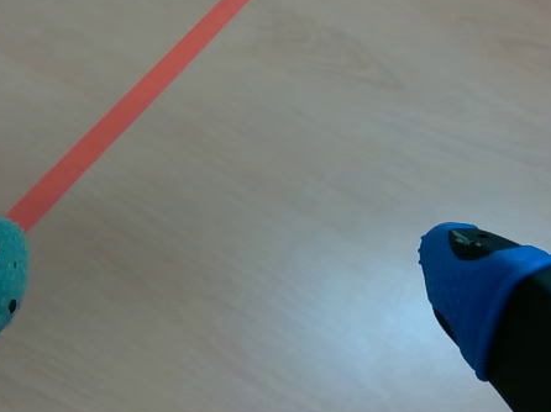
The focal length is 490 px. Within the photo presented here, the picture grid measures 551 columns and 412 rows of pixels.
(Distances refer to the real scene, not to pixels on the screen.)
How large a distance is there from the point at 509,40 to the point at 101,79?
14.00 inches

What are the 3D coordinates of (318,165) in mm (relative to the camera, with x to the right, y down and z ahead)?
(31, -29, 353)

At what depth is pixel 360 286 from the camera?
310mm

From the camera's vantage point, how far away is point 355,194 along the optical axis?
1.130 ft

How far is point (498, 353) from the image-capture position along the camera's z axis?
0.091m

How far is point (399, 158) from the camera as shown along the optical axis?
36.4 centimetres

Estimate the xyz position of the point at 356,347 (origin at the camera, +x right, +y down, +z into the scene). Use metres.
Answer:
(0.049, 0.086, 0.290)

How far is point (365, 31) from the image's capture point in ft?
1.406

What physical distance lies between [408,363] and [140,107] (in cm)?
25.8

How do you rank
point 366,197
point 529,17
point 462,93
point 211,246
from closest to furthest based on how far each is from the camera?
point 211,246, point 366,197, point 462,93, point 529,17

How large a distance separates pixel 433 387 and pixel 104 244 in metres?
0.220

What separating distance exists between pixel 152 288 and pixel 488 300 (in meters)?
0.238

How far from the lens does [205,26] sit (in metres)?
0.413

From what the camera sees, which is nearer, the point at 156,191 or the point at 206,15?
the point at 156,191

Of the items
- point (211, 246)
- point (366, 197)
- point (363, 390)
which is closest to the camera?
point (363, 390)

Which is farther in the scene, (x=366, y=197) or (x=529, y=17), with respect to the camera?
(x=529, y=17)

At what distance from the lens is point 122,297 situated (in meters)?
0.290

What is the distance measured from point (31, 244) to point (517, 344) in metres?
0.291

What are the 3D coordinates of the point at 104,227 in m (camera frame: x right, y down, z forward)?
(-0.111, 0.014, 0.312)

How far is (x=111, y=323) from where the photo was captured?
0.924 feet

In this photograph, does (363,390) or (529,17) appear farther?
(529,17)

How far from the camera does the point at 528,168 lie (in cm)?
37.2

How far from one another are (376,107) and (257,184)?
0.394 feet
